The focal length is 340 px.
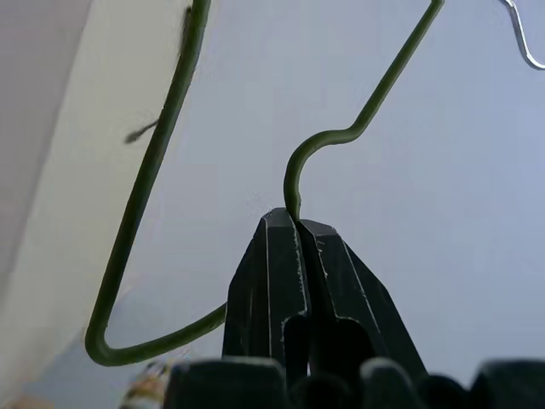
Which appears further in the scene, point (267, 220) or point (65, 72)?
point (65, 72)

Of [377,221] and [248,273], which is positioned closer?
[248,273]

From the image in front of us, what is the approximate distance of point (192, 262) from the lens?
651mm

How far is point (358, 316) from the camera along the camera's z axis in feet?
0.197

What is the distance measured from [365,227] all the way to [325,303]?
1.984 feet

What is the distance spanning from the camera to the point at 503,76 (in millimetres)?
631

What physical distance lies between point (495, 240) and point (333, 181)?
0.355 m

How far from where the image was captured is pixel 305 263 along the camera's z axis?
7.4cm

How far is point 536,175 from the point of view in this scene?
26.05 inches

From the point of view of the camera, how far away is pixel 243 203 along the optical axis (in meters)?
0.652

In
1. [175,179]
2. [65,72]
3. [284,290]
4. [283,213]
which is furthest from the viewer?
[175,179]

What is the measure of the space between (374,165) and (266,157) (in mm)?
205

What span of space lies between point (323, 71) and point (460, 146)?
0.988 feet

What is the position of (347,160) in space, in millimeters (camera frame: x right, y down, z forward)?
(150, -82, 632)

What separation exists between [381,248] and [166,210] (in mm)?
417

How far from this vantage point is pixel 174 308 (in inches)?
25.76

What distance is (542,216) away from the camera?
2.207 ft

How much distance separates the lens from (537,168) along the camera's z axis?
660mm

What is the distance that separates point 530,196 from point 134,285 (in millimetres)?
802

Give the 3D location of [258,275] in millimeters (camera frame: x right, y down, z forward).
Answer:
(-2, 14, 66)

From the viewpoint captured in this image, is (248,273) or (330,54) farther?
(330,54)

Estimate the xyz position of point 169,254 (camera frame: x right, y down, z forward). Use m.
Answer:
(-0.190, 0.096, 0.644)

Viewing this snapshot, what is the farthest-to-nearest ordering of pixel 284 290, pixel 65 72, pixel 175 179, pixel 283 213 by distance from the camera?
pixel 175 179 > pixel 65 72 > pixel 283 213 > pixel 284 290
